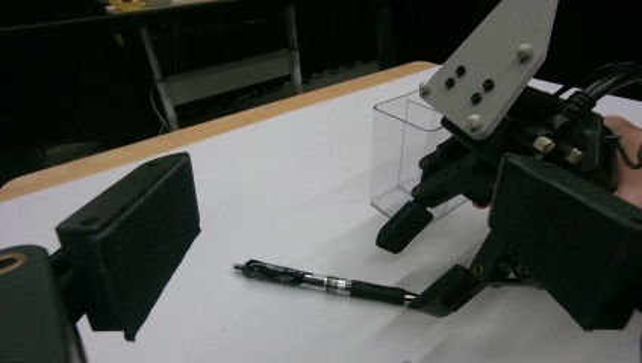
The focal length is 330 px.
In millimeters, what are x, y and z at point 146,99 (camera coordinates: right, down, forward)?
(-958, -455, 1791)

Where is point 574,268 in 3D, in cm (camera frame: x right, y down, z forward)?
(5.1, 1.7, 6.6)

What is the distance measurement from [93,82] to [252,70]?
32.31 inches

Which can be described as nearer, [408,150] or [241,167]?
[408,150]

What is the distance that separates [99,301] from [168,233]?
2.1 cm

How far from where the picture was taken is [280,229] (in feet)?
1.012

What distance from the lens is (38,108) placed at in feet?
5.607

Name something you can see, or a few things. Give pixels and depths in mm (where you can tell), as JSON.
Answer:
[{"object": "clear box", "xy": [409, 152]}, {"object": "black pen", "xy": [326, 282], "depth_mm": 246}]

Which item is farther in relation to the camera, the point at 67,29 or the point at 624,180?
the point at 67,29

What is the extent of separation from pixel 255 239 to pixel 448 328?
0.172 meters

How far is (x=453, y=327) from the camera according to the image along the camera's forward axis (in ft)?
0.725

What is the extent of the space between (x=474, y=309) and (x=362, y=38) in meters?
2.832

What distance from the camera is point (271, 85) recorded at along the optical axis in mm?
2494

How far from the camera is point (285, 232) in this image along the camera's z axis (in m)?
0.305

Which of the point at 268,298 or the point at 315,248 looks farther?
the point at 315,248

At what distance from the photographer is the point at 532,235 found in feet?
0.253

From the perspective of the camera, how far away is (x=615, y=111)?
18.07 inches

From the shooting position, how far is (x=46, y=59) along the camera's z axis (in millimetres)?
1611
